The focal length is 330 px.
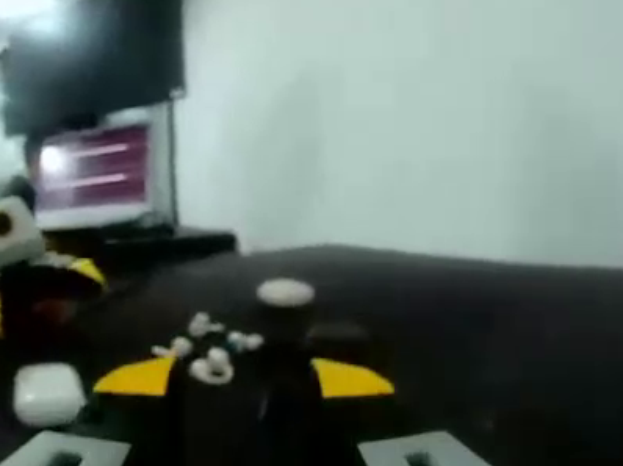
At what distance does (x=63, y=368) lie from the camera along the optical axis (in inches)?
5.87

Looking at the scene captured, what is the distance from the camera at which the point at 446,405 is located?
155 mm

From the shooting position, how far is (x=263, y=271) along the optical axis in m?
0.573

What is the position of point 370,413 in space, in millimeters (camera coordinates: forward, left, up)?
(73, -16, -45)

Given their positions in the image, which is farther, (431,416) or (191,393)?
(191,393)

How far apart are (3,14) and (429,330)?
2.934 m

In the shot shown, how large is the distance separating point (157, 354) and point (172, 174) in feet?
7.828

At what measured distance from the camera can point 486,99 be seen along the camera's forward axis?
48.6 cm

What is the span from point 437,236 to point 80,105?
2.914ft

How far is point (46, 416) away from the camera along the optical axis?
112 mm

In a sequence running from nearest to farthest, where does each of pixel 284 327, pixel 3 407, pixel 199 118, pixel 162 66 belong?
pixel 3 407
pixel 284 327
pixel 162 66
pixel 199 118

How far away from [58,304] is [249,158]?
110.7 centimetres

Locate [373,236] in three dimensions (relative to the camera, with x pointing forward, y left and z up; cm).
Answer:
(78.4, -14.8, -1.0)

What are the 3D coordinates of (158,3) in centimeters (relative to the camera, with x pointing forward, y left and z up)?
(58.5, 33.7, 54.8)

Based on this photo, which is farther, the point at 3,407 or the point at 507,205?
the point at 507,205

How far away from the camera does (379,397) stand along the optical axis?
8.2cm

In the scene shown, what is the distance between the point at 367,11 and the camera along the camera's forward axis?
2.175 ft

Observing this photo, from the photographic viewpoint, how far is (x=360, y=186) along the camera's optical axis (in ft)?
2.613

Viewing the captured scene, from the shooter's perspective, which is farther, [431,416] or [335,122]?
[335,122]

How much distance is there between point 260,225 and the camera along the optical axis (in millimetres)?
1274

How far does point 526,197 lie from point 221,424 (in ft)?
1.721

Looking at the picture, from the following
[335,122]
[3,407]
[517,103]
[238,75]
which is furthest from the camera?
[238,75]

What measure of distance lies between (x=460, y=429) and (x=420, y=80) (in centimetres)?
62.9
